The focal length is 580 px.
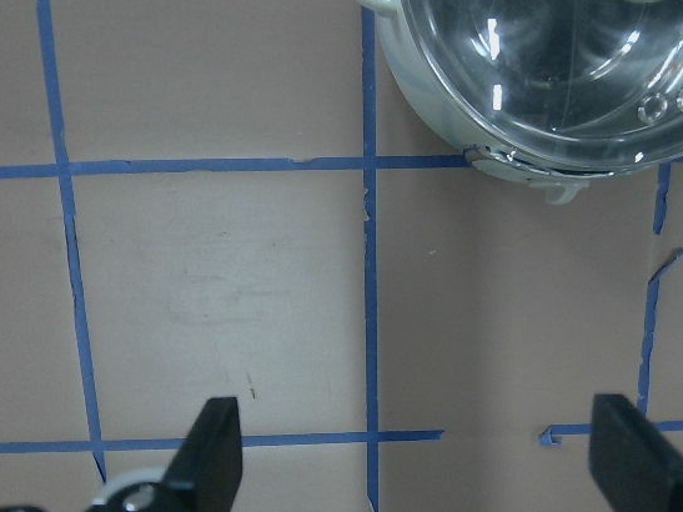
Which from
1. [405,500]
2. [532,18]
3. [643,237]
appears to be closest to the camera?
[532,18]

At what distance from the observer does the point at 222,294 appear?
47.7 cm

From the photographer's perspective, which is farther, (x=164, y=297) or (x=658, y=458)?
(x=164, y=297)

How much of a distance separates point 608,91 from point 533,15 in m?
0.073

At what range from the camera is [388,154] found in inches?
17.91

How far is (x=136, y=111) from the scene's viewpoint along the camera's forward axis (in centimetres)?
45.1

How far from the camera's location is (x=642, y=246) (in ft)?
1.532

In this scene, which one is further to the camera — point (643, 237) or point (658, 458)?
point (643, 237)

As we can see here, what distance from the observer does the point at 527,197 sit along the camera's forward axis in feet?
1.509

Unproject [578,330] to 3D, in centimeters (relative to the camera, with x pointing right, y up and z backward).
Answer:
(19.9, -6.2, -48.0)

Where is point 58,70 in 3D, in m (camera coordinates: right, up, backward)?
(-0.209, 0.137, -0.446)

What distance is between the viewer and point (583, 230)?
0.465 metres

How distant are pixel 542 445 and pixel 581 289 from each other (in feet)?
0.468

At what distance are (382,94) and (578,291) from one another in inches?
8.91

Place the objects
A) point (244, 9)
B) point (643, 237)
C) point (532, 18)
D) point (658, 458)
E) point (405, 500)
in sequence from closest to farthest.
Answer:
point (658, 458) < point (532, 18) < point (244, 9) < point (643, 237) < point (405, 500)

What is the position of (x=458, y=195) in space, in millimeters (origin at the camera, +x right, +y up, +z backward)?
(93, 48, -461)

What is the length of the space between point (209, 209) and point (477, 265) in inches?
8.60

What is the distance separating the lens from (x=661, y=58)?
0.387 meters

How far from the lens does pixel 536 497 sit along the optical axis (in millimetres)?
509

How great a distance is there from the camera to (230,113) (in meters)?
0.451

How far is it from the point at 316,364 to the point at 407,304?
0.091 meters

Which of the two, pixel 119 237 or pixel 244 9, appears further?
pixel 119 237

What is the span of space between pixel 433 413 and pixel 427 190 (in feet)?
0.626
